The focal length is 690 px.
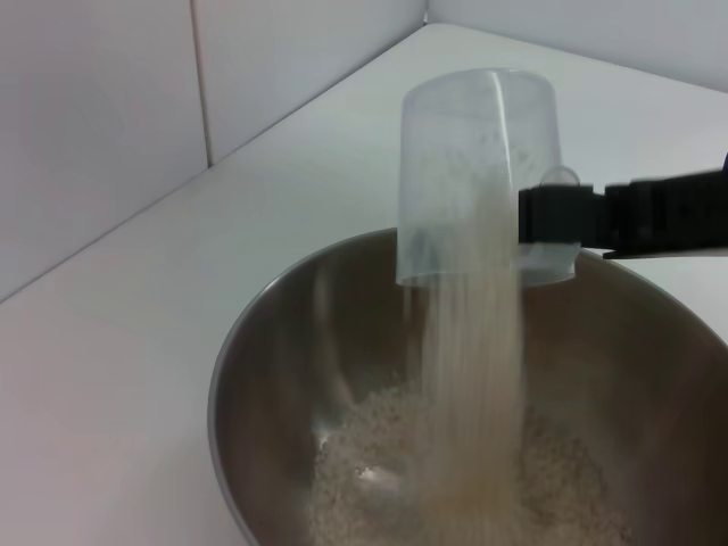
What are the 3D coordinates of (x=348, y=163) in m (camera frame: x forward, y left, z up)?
(0.567, 0.006, 0.093)

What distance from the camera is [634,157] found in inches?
23.04

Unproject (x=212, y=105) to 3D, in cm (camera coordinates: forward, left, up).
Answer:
(52.9, 11.0, 13.0)

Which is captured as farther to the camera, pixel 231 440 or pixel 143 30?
pixel 143 30

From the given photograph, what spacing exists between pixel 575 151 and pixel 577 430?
0.307 metres

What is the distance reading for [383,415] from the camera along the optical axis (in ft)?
1.201

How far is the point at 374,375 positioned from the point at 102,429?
0.473 feet

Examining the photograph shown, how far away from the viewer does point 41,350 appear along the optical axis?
1.318 feet

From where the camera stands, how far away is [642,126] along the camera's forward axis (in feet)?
2.054

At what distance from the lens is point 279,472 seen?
323mm

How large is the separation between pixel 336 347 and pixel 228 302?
0.108 metres

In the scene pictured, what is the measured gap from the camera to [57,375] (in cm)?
38.8

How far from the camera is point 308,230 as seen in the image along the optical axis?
1.626 feet

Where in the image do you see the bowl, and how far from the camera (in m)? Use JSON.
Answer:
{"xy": [228, 375], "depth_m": 0.287}

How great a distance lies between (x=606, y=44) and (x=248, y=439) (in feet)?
1.994

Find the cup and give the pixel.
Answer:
(477,160)

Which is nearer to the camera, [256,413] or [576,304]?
[256,413]

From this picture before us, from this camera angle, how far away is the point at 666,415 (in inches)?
12.72

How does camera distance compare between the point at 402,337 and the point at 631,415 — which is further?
the point at 402,337
